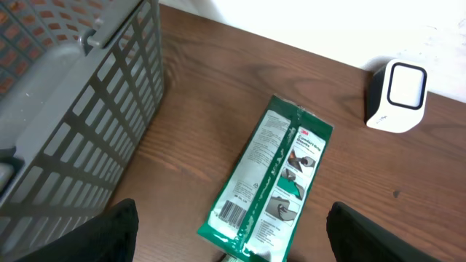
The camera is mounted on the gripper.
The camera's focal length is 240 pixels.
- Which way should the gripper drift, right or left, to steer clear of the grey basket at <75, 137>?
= right
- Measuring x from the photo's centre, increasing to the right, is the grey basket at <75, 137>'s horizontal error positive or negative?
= negative
